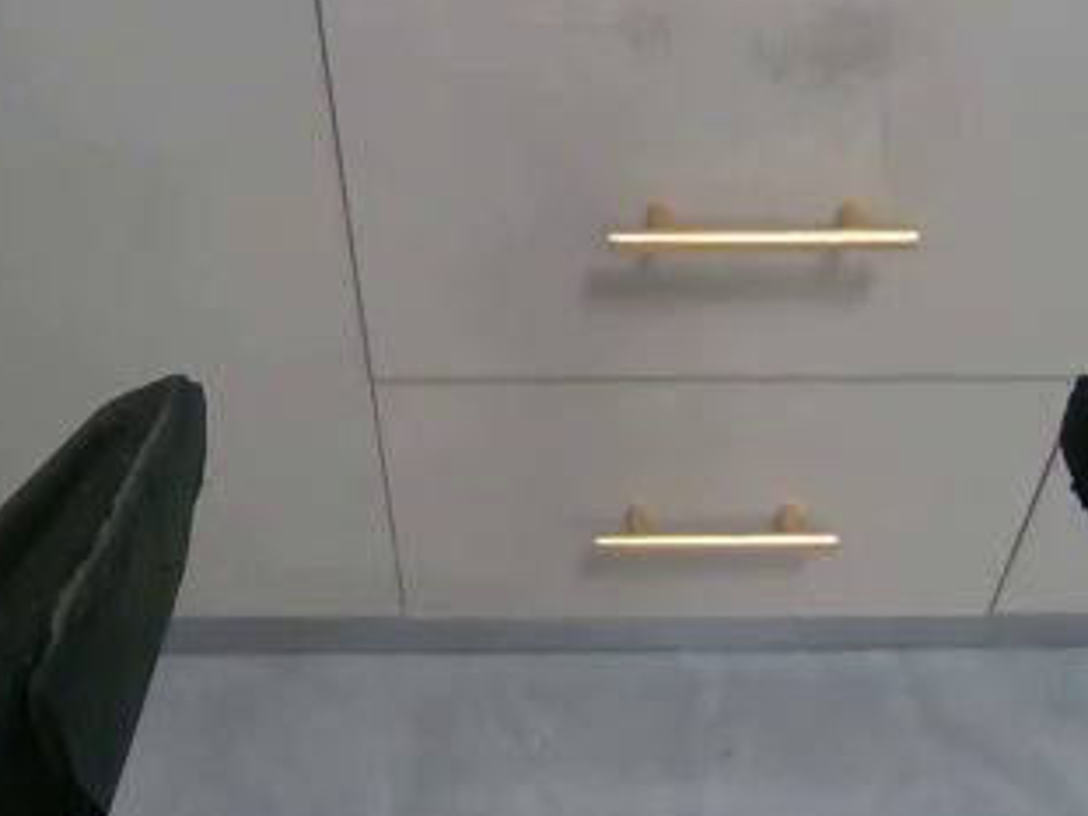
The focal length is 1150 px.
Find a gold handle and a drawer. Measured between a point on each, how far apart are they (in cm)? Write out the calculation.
Gold handle: at (855, 236), depth ~ 57.0 cm
Drawer: at (907, 457), depth ~ 70.3 cm
Offset in the image plane ~ 13.2 cm
Depth offset = 70.3 - 57.0 = 13.3 cm
Distance = sqrt(offset in the image plane**2 + depth offset**2) = sqrt(13.2**2 + 13.3**2) = 18.7 cm
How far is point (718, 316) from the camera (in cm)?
62.0
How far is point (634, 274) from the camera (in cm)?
59.9
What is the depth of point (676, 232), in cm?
56.6
